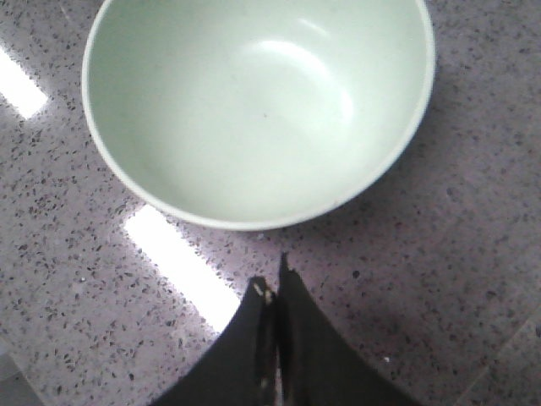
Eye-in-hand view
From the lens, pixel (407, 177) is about 18.7 cm away.
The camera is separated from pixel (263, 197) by 18.2 cm.
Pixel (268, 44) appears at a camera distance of 20.2 cm.
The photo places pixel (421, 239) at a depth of 17.9 cm.
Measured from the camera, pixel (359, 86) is 18.3 cm away.
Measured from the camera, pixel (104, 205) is 20.2 cm away.
